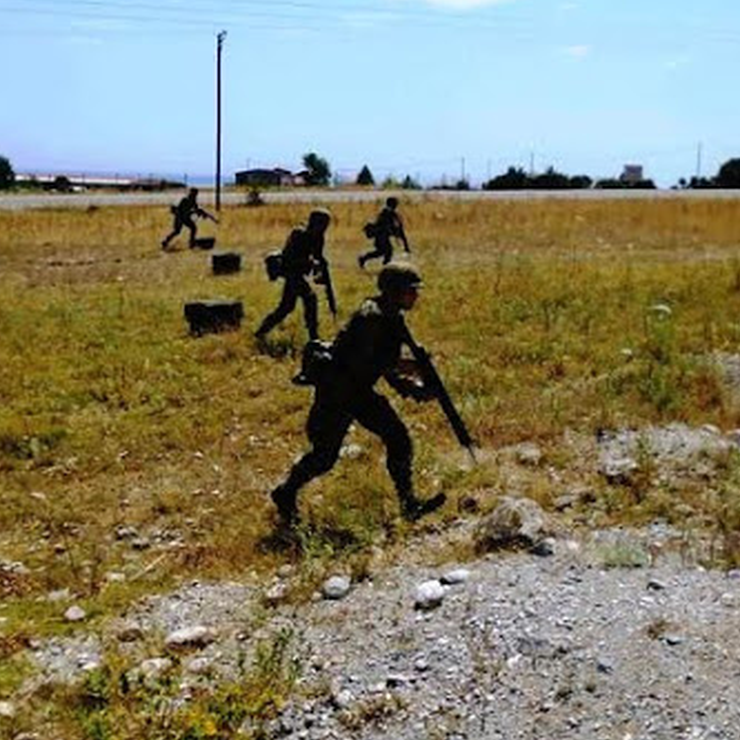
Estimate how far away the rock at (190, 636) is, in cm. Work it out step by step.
Opposite edges: (165, 640), (215, 636)
True span ≈ 25.6 cm
Apparent span = √((215 − 165)² + (640 − 636)²) = 50 px
Focal length ≈ 960 px
Depth = focal length × true span ÷ apparent span = 960 × 25.6 ÷ 50 = 491.5 cm
